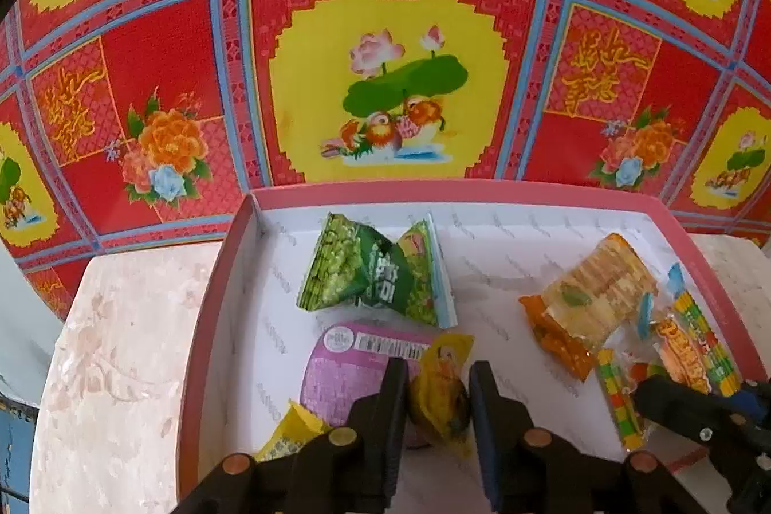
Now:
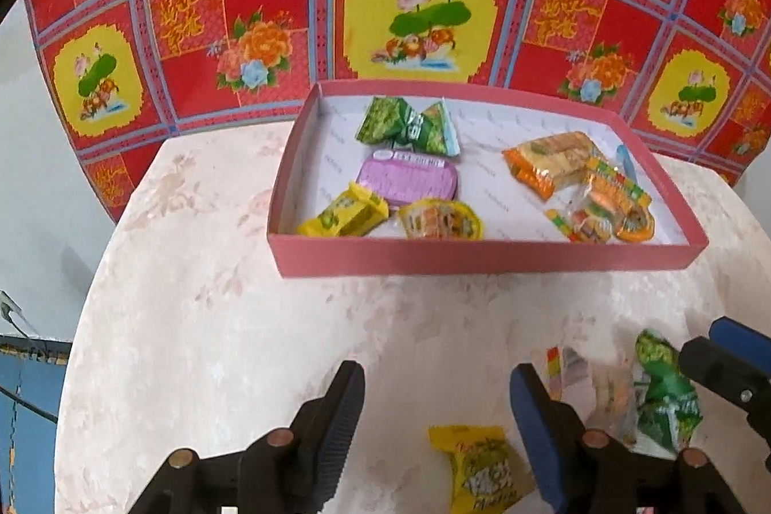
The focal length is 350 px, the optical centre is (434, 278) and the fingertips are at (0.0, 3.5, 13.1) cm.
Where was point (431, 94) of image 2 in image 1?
[413, 198]
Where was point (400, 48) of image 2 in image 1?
[362, 134]
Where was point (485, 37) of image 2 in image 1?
[490, 109]
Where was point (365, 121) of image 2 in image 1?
[314, 264]
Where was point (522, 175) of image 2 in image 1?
[550, 342]
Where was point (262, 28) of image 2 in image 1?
[163, 120]
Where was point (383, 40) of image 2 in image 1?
[335, 124]
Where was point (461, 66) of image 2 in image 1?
[455, 155]
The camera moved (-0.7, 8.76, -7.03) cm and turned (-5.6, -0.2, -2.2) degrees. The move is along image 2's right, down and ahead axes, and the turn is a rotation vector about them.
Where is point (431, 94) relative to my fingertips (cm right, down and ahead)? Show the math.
Same point in image 1: (413, 198)
Lens distortion: too large to triangulate
Depth by eye ≈ 26.4 cm
Right of the camera ≈ -0.3 cm
Down from the camera ≈ -15.4 cm
Offset = (right, down, depth) - fingertips = (-0.3, -15.4, 26.4) - (0.0, 3.5, 13.1) = (-0.3, -18.9, 13.3) cm
Between the fingers? no
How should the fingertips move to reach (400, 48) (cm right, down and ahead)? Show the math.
Same point in image 1: (362, 134)
Lens distortion: too large to triangulate
Depth by eye ≈ 22.9 cm
Right of the camera ≈ -2.7 cm
Down from the camera ≈ -17.9 cm
Offset = (right, down, depth) - fingertips = (-2.7, -17.9, 22.9) - (0.0, 3.5, 13.1) = (-2.7, -21.4, 9.8) cm
Between the fingers? no
